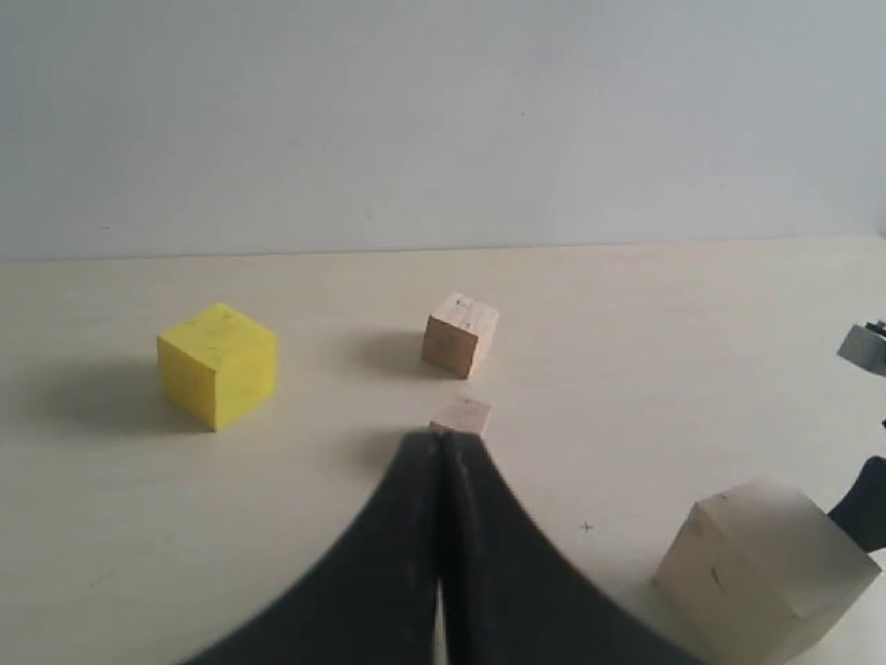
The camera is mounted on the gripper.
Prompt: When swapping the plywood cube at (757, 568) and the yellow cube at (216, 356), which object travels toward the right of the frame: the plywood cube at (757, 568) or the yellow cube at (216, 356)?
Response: the yellow cube

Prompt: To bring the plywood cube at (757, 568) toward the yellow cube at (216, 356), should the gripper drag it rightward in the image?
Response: no

